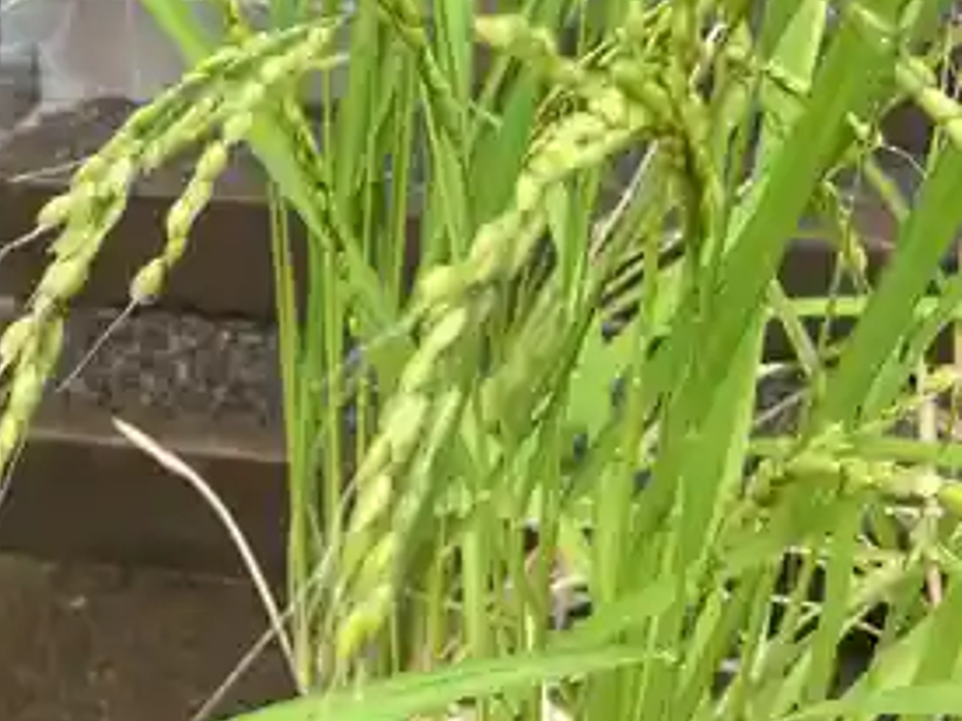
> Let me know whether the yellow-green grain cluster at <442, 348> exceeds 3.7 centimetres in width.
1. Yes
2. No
2. No
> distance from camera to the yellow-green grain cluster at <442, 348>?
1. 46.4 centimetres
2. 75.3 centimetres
2. 75.3 centimetres
